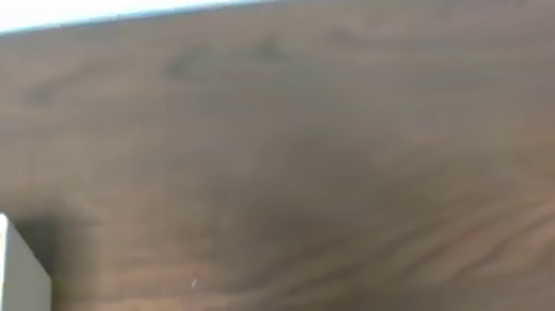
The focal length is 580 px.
> From the camera, how far is point (95, 22), in inches?
23.8
> Please give distance of point (417, 112) from point (8, 20). Give it in inches.
16.5
> please estimate depth for point (433, 23)
Give it in inches.
24.0
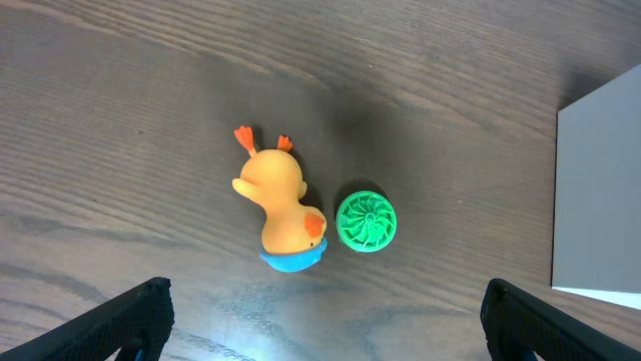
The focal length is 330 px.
> From the camera, how far is point (523, 215), in inches?
12.4
> Please give distance of point (541, 23) from point (523, 215). Give it in inches.
9.2
> please estimate depth for point (286, 269)
Give it in inches.
9.8
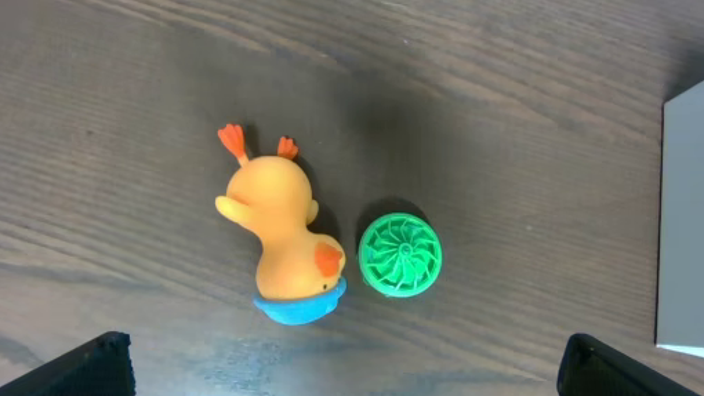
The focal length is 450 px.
> From the camera, how far is point (58, 18), in inches?
12.5
> Please give distance of point (254, 275) from point (32, 253). Give it in inches.
5.5
> please estimate depth for point (254, 275)
Give it in inches.
11.3
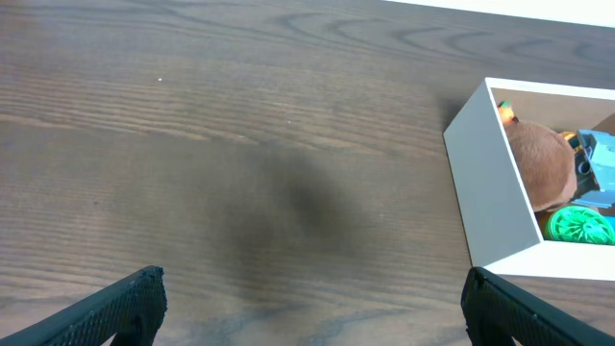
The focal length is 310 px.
> From the camera, how far is point (29, 37), in inches?
17.3
> Please give distance of point (329, 68) from point (28, 258). Give it in inches.
16.4
> please estimate depth for point (586, 218)
Give it in inches.
11.6
